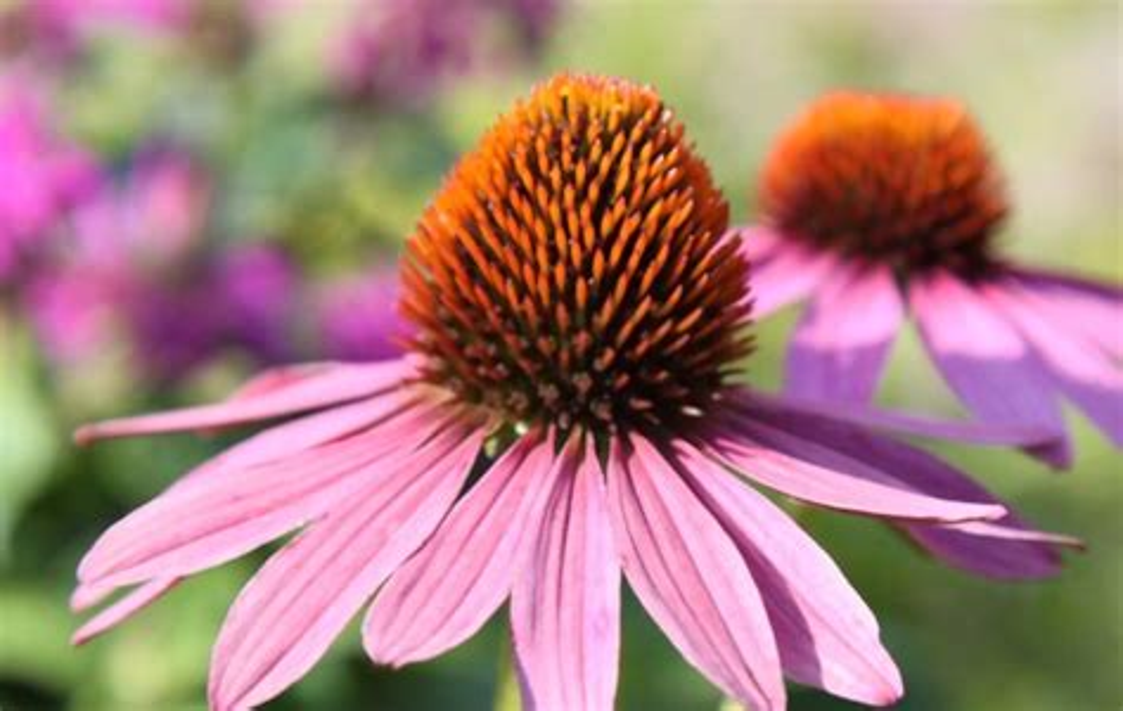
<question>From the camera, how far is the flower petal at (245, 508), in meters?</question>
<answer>0.240 m.</answer>
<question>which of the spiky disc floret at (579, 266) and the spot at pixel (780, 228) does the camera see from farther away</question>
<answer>The spot at pixel (780, 228), it's more distant.</answer>
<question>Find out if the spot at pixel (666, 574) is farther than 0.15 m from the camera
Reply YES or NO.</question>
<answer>YES</answer>
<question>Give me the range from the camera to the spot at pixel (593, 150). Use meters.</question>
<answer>The depth is 0.254 m.</answer>
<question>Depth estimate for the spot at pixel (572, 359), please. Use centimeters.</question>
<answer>I'd estimate 25.1 cm.</answer>
